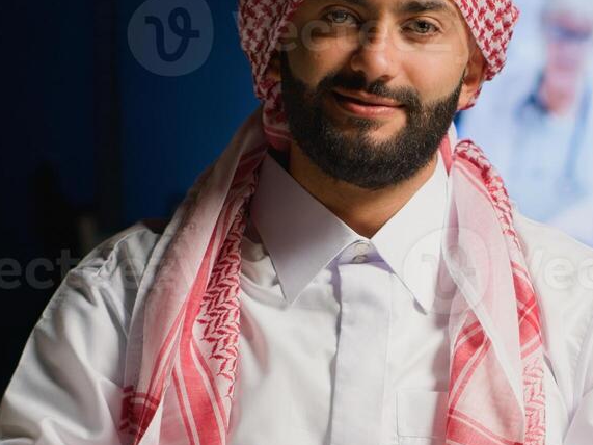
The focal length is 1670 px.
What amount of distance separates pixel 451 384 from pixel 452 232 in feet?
0.78

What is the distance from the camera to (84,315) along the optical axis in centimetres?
198

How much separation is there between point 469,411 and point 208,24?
130 inches

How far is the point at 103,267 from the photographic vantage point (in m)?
2.05

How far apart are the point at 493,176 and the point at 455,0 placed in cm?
24

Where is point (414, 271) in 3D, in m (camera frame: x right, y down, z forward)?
(0.15, 0.06, 2.05)

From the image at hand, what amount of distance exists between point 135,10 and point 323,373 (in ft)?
10.5

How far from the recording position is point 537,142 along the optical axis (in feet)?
15.5

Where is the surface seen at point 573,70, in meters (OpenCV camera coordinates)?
(0.79, -0.43, 4.72)

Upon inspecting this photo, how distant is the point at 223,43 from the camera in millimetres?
5062

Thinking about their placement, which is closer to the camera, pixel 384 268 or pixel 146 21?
pixel 384 268

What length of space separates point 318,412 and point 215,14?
3.20 metres

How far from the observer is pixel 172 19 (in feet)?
16.6

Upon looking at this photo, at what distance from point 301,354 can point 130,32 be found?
10.5 feet

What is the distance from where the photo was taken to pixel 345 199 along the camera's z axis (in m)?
2.10

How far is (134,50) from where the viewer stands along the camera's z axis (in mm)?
5071

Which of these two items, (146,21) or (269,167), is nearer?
(269,167)

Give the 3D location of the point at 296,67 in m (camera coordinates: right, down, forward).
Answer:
(0.00, -0.19, 2.07)

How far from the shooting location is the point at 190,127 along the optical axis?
5067mm

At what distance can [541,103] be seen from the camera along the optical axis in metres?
4.72
